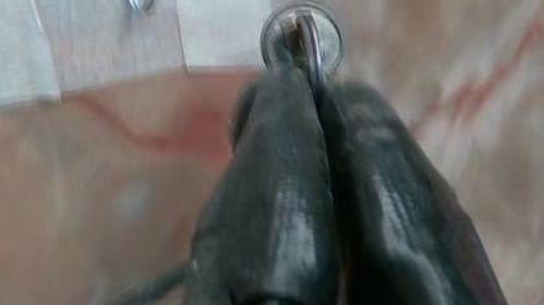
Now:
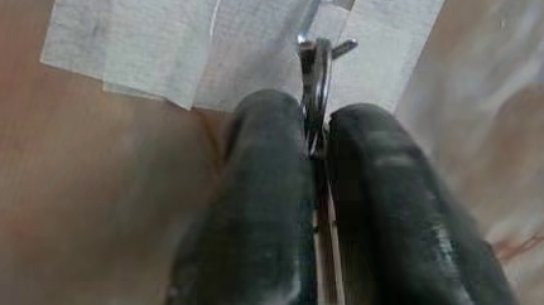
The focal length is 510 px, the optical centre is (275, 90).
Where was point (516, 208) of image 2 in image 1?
[460, 51]
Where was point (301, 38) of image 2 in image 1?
out of view
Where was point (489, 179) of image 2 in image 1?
[412, 37]
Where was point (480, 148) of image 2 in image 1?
[385, 13]
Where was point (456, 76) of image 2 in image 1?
out of view
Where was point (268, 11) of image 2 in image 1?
out of view
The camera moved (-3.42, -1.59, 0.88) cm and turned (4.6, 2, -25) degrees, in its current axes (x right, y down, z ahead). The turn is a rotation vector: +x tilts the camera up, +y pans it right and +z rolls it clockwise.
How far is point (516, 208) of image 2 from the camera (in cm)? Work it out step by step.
In image 1: (460, 51)
Lens distortion: small
With the camera's turn undone = (460, 51) rotated by (-4.6, -2, 25) degrees = (432, 168)
Parallax in x = 432 − 516 = -84 px
Pixels from centre = 432 − 275 = 157 px
Depth = (focal length × move right − pixels from centre × move ahead) ÷ parallax = (510 × (-3.42) − 157 × 0.88) ÷ (-84) = (-1744.2 − 138.16) ÷ (-84) = -1882.36 ÷ (-84) = 22.4 cm
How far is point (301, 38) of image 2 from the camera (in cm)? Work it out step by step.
In image 1: out of view, so can't triangulate
Estimated depth ≈ 11.9 cm
